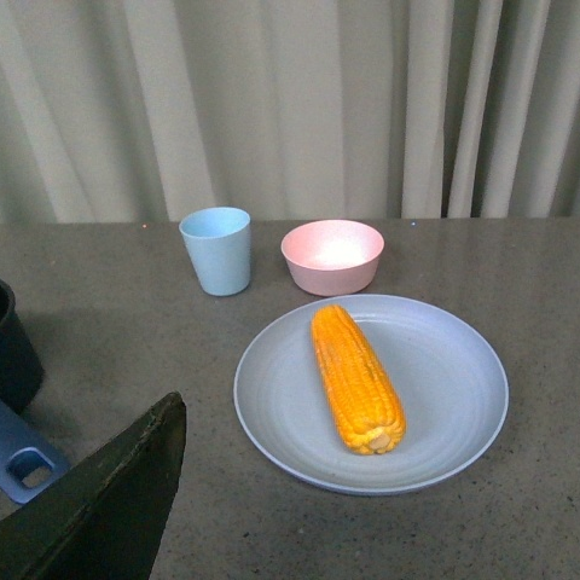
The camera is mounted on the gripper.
width (the corn): 5 cm
estimated 3D distance, the plate @ 446,373 to the corn @ 363,399: 11 cm
